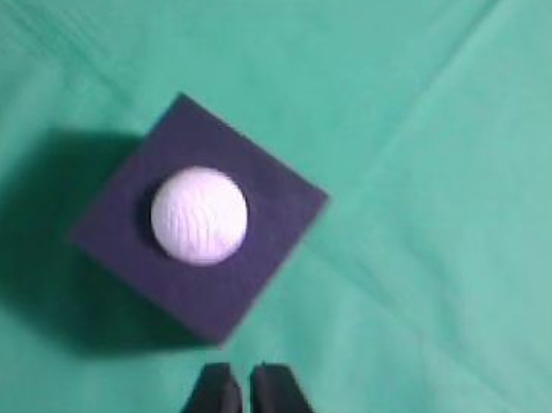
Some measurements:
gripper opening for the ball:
1.6 in
